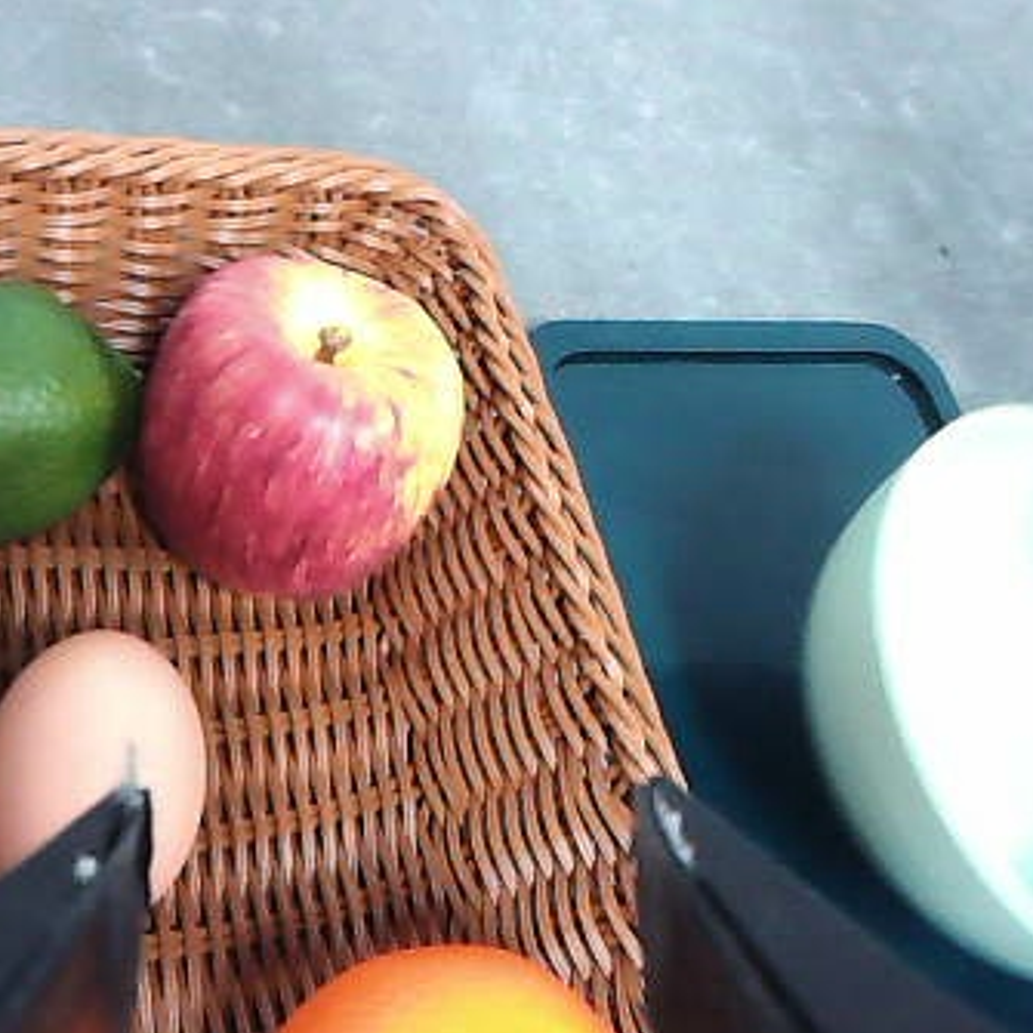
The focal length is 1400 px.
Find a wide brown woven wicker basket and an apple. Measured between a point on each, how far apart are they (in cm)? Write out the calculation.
Wide brown woven wicker basket: pixel (433, 738), depth ~ 33.1 cm
Apple: pixel (300, 411), depth ~ 28.8 cm
Difference across the image ~ 8.0 cm
Depth difference = 33.1 - 28.8 = 4.3 cm
Total distance = sqrt(difference across the image**2 + depth difference**2) = sqrt(8.0**2 + 4.3**2) = 9.1 cm
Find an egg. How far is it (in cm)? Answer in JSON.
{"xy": [97, 720], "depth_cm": 27.2}
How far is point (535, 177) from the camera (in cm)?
47.4
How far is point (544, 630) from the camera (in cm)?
31.6
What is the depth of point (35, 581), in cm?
32.4
